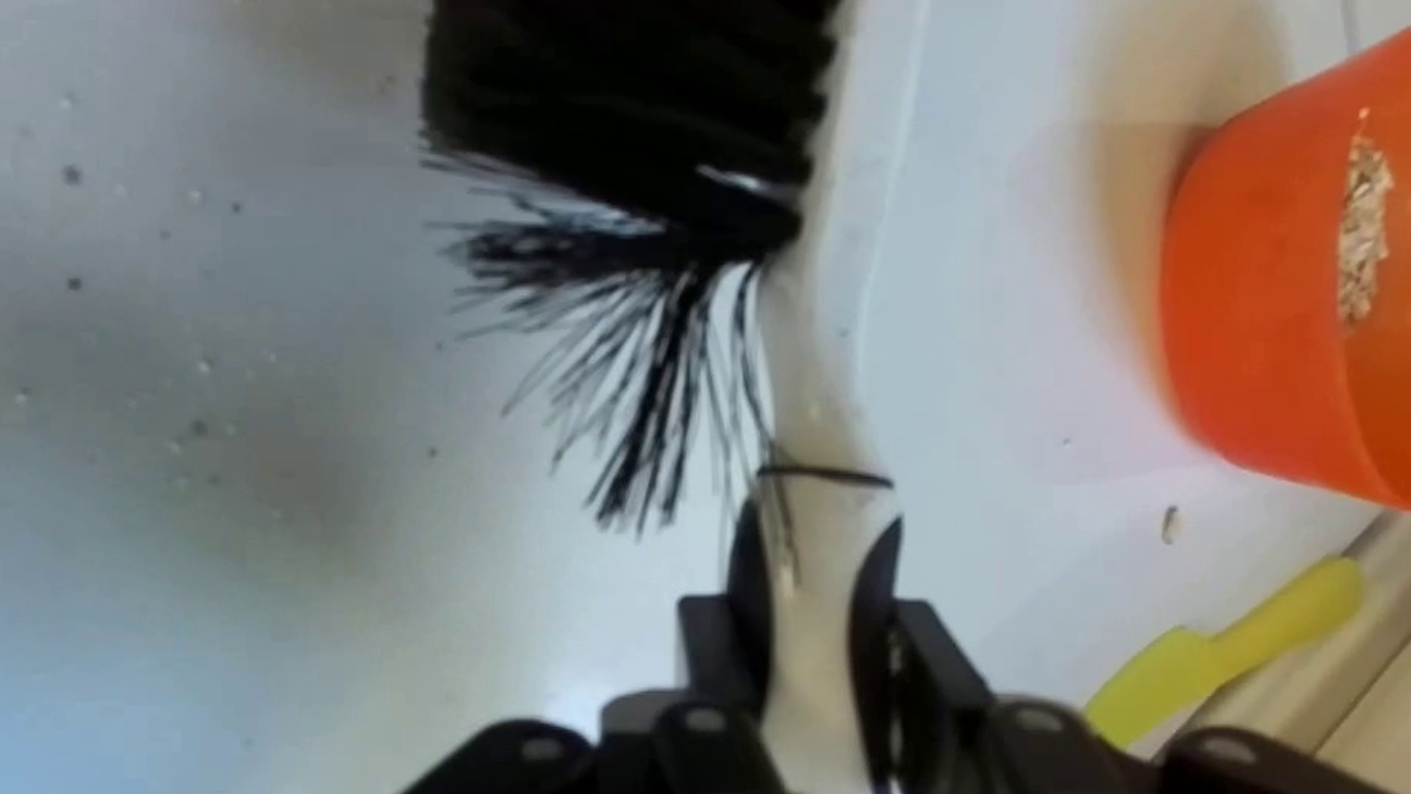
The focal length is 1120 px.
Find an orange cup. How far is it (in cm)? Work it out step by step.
Pixel: (1263, 288)
Opposite edges: (1322, 486), (1350, 57)
Span in pixels = √((1350 - 1322)² + (486 - 57)²) = 430 px
Real span ≈ 10.4 cm
Depth = focal length × real span / span in pixels = 1120 × 10.4 / 430 = 27.1 cm
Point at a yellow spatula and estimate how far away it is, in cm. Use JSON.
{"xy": [1229, 644], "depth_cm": 34.1}
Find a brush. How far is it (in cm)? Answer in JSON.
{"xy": [626, 106], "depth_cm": 15.3}
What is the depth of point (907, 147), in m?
0.239
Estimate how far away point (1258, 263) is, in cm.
26.4
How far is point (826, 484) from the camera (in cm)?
16.0
